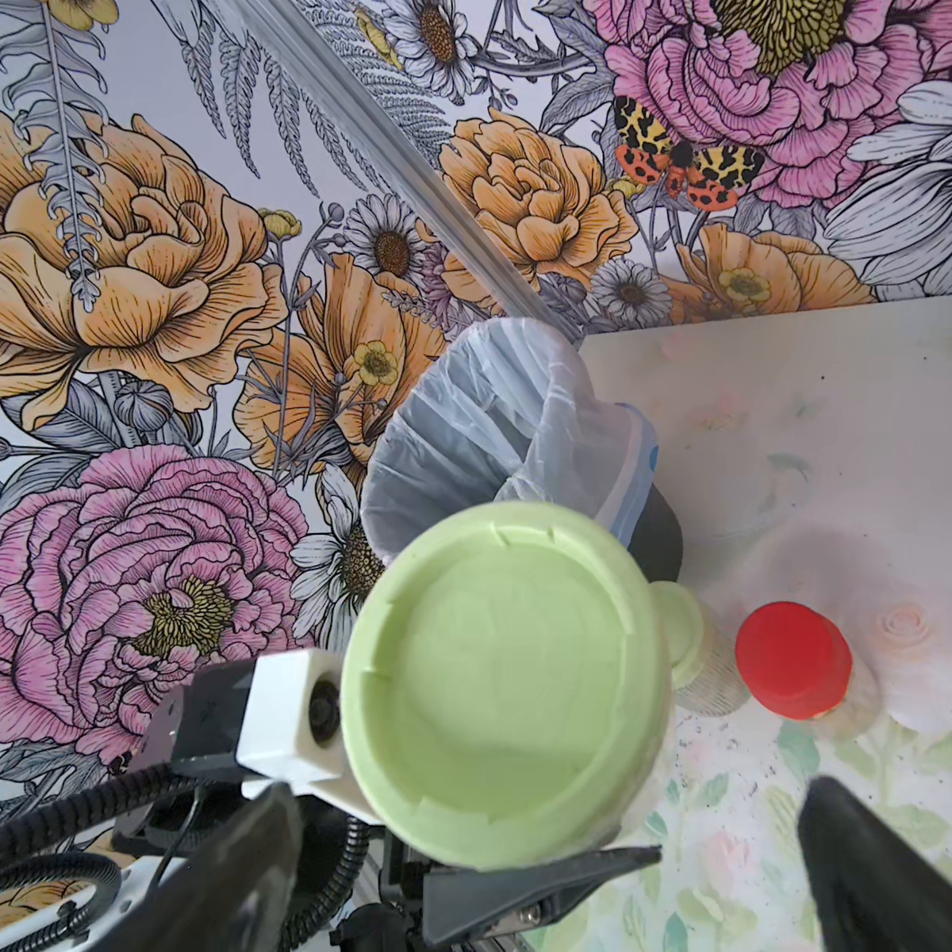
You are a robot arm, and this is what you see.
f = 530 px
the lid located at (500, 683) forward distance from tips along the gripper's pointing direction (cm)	2.5
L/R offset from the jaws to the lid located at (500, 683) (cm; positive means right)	-1.1
